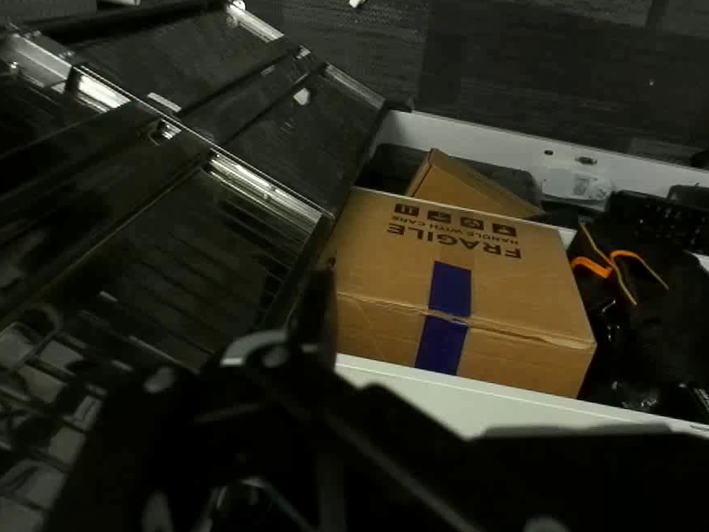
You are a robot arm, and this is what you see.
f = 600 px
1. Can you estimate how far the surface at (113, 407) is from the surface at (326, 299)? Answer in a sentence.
Measured point to point, the surface at (326, 299) and the surface at (113, 407) are 53 mm apart.
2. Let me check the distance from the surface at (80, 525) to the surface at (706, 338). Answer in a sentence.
The surface at (80, 525) and the surface at (706, 338) sit about 130 mm from each other.
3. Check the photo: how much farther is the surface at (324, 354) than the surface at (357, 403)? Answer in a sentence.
The extra depth of the surface at (324, 354) over the surface at (357, 403) is 34 mm.
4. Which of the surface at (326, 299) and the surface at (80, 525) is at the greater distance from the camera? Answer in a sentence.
When the surface at (326, 299) and the surface at (80, 525) are compared by camera distance, the farther is the surface at (326, 299).
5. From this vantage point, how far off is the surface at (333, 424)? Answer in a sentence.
The surface at (333, 424) lies at roughly 90 mm from the camera.
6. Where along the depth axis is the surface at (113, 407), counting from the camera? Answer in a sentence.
The camera depth at the surface at (113, 407) is 104 mm.
